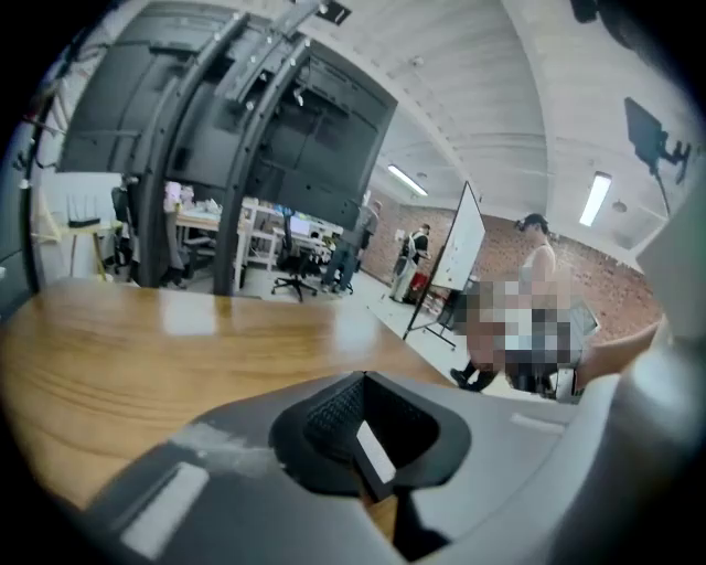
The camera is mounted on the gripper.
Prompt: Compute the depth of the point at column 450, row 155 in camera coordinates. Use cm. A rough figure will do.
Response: Approximately 191 cm.

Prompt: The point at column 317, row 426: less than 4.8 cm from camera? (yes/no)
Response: no

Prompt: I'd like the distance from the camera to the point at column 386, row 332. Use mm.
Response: The depth is 476 mm.

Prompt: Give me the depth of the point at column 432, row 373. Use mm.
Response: Close to 346 mm.

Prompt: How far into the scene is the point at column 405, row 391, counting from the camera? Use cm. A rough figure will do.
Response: It's roughly 8 cm from the lens.

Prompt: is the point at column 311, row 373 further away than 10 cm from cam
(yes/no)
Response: yes

